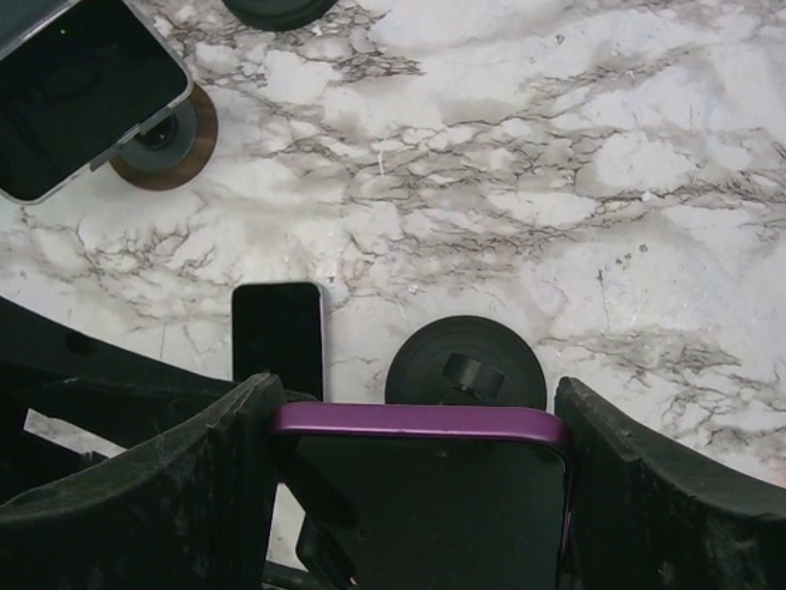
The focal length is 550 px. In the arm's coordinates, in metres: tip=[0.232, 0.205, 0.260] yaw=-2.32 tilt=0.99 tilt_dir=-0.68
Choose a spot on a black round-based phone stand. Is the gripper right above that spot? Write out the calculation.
Black round-based phone stand: pixel (262, 3)
Going straight down, the gripper lands at: (421, 393)
Offset right in the image ≈ -0.155 m
Offset up in the image ≈ 0.291 m
Image right, in the arm's axes = (cos(yaw), sin(yaw)) = (cos(-2.32), sin(-2.32)) = (-0.681, -0.732)
Image up, in the arm's axes = (-sin(yaw), cos(yaw)) = (0.732, -0.681)
Move = offset right * image right + offset up * image up = -0.155 * (-0.681, -0.732) + 0.291 * (0.732, -0.681) = (0.319, -0.085) m
New position = tip + move = (0.232, 0.205) + (0.319, -0.085) = (0.551, 0.120) m
Distance to move = sqrt(0.319^2 + (-0.085)^2) = 0.330 m
Lined up (within 0.02 m)? 0.330 >= 0.02, so no
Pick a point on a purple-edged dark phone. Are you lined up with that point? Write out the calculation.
Purple-edged dark phone: pixel (436, 503)
Going straight down, the gripper lands at: (421, 393)
Offset right in the image ≈ 0.005 m
Offset up in the image ≈ -0.028 m
Image right, in the arm's axes = (cos(yaw), sin(yaw)) = (cos(-2.32), sin(-2.32)) = (-0.681, -0.732)
Image up, in the arm's axes = (-sin(yaw), cos(yaw)) = (0.732, -0.681)
Move = offset right * image right + offset up * image up = 0.005 * (-0.681, -0.732) + (-0.028) * (0.732, -0.681) = (-0.024, 0.015) m
New position = tip + move = (0.232, 0.205) + (-0.024, 0.015) = (0.208, 0.220) m
Distance to move = sqrt((-0.024)^2 + 0.015^2) = 0.028 m
Lined up (within 0.02 m)? 0.028 >= 0.02, so no
